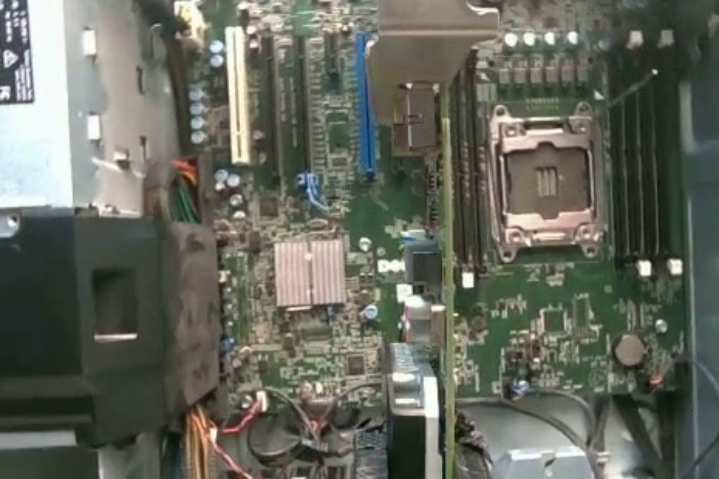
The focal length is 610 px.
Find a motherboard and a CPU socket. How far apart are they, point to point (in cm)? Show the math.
Motherboard: at (560, 110), depth ≈ 40.0 cm
CPU socket: at (546, 159), depth ≈ 39.8 cm
Offset across the image ≈ 3.4 cm
Depth offset = 40.0 − 39.8 = 0.2 cm
Straight-line distance = √(offset across the image² + depth offset²) = √(3.4² + 0.2²) = 3.4 cm
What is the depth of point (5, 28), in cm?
24.9
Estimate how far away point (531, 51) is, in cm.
39.8
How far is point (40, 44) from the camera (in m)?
0.250
